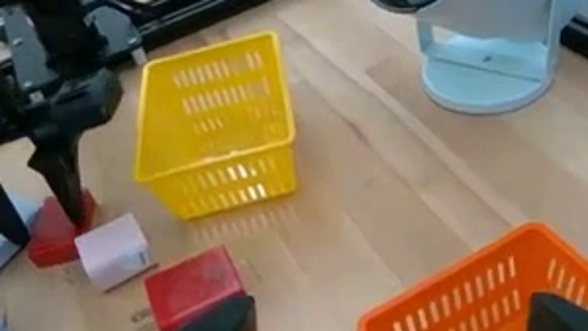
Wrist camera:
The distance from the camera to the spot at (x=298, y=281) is 40.2 cm.
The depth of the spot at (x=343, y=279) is 39.5 cm.
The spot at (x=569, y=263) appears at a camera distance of 29.8 cm.
